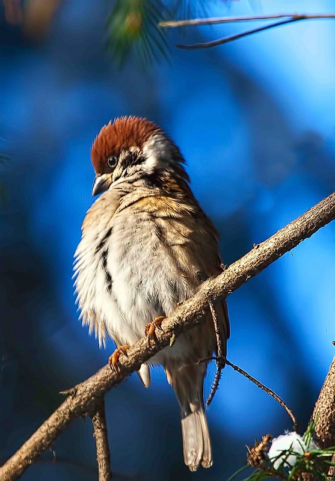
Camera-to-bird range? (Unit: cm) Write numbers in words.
Thirty-two centimetres

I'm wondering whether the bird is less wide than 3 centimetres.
No

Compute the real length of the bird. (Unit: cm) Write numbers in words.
Fourteen centimetres

